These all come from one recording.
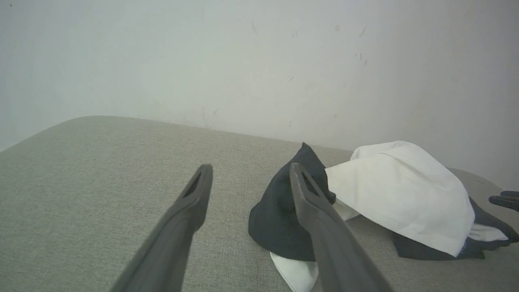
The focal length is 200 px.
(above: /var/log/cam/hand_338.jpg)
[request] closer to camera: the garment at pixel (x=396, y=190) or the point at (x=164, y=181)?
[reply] the garment at pixel (x=396, y=190)
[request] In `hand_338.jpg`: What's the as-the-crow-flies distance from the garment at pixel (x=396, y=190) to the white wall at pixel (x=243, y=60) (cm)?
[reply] about 44.0 cm
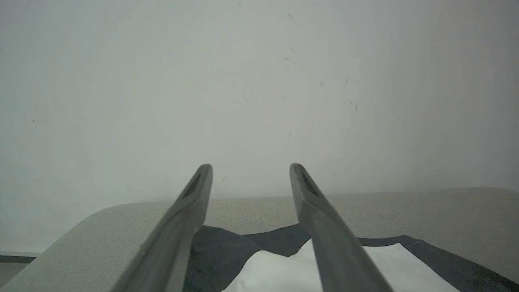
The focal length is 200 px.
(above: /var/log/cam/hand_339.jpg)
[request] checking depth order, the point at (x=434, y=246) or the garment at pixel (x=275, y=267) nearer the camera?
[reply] the garment at pixel (x=275, y=267)
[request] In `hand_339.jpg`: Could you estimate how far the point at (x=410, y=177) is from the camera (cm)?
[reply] about 61.2 cm
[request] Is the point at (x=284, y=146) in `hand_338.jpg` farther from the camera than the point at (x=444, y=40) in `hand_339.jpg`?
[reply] nope
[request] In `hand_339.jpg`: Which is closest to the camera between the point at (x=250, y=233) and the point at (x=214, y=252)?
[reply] the point at (x=214, y=252)
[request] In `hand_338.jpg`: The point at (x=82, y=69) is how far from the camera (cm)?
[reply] about 53.4 cm
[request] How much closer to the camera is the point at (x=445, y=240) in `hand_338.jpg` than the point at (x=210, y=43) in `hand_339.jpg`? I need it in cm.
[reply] 26.4 cm
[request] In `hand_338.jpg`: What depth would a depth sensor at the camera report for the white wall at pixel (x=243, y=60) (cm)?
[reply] about 51.8 cm
